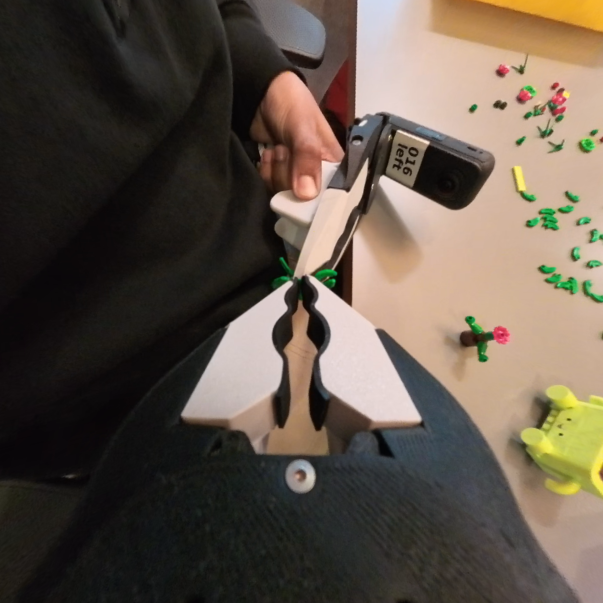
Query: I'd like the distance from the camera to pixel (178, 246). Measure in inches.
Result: About 6.1 in.
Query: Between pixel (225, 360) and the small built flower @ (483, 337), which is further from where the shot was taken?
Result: The small built flower @ (483, 337).
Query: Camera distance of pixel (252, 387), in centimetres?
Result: About 7.2 cm.
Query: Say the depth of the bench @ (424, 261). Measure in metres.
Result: About 0.257 m.
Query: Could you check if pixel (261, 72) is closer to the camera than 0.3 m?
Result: Yes.
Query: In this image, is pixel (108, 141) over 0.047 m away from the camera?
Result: Yes.
